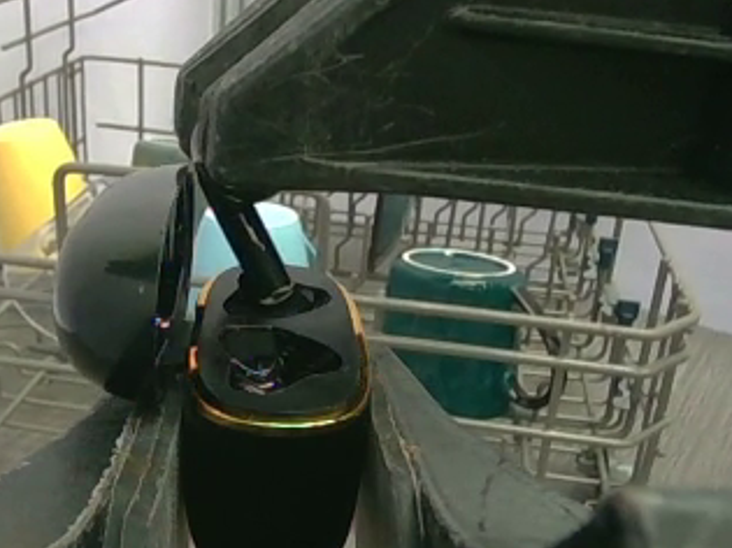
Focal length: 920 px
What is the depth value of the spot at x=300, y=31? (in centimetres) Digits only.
11.2
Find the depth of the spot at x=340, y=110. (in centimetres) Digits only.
11.5
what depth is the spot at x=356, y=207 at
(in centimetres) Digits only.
78.8
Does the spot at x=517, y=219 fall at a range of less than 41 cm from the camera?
no
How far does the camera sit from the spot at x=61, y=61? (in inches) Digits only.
32.6
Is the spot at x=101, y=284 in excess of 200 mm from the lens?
no
